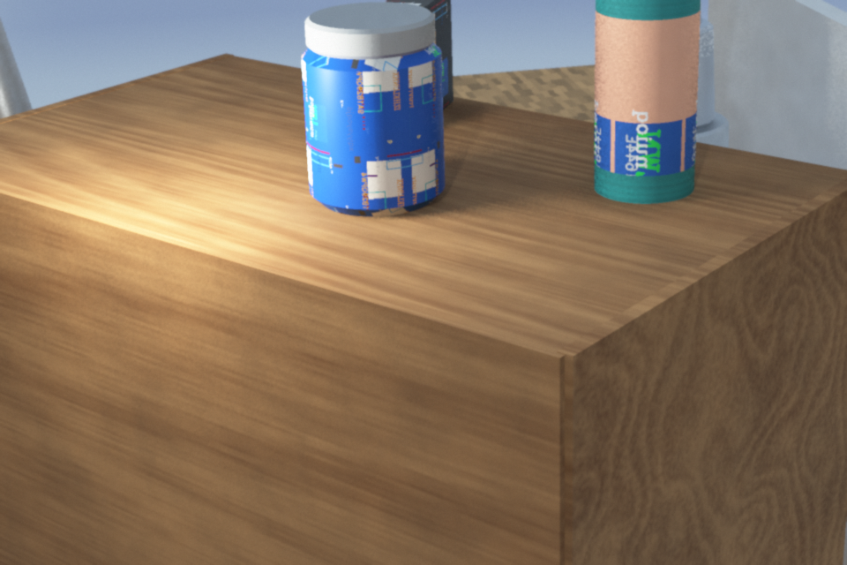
The distance of the surface at (490,523) from the jar located at (373,108) is about 0.216 meters.
Measured from the camera, the jar located at (373,108) is 0.790 meters away.
Along the camera's viewing axis, the surface at (487,457) is 0.698 meters out.
With the surface at (362,406) set to zero depth, the surface at (249,136) sits at 0.218 meters.
